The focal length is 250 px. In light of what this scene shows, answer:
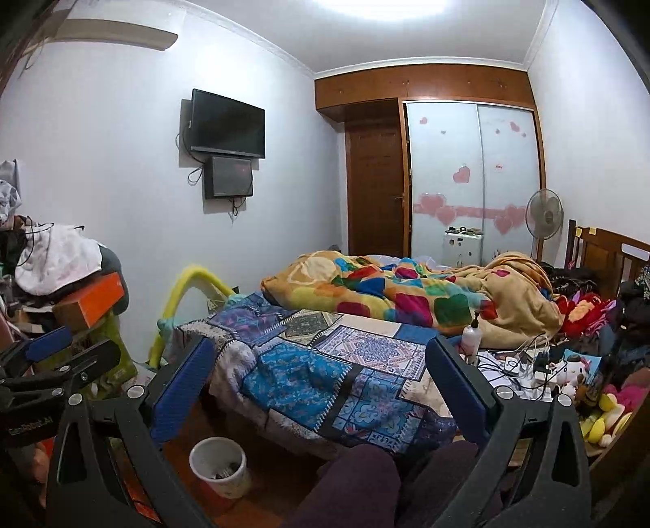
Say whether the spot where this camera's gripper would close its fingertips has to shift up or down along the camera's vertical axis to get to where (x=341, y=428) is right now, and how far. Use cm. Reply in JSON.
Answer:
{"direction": "down", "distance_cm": 34.8}

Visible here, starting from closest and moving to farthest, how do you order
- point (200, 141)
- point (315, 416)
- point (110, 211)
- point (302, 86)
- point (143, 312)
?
1. point (315, 416)
2. point (110, 211)
3. point (143, 312)
4. point (200, 141)
5. point (302, 86)

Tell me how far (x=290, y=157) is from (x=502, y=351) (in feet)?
7.558

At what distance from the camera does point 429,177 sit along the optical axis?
2240mm

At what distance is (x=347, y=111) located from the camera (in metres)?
2.618

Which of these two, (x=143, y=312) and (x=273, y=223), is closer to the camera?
(x=143, y=312)

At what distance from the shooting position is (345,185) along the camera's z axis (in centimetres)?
331.6

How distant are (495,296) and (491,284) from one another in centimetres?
5.8

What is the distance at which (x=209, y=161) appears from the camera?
1415mm

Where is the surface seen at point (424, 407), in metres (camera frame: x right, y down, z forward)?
(0.245, 0.316, 0.472)

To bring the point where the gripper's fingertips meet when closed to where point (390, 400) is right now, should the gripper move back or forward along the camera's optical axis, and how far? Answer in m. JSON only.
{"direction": "forward", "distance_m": 0.387}

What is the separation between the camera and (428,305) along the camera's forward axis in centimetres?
87.3

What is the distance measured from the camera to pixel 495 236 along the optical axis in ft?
6.739

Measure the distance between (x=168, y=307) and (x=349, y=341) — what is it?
1125 millimetres

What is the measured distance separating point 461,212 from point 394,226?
3.464 ft

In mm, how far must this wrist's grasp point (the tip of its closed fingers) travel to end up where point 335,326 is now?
735

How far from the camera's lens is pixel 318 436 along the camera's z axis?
1.708 ft

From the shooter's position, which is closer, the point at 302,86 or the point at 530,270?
the point at 530,270

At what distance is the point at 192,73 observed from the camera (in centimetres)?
113.6

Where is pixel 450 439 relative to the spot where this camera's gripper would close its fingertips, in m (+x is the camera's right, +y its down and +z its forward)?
(0.295, 0.343, 0.273)

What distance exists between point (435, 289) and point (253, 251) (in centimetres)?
147.2

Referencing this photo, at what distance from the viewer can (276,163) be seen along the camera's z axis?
2.101 m

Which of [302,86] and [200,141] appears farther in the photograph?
[302,86]

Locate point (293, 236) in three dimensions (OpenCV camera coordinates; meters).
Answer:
(-0.237, -0.318, 2.480)

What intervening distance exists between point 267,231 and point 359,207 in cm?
164.7

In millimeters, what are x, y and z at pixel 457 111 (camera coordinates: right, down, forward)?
(1429, -1604, 1891)

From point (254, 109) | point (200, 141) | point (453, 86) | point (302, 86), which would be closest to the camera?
point (200, 141)
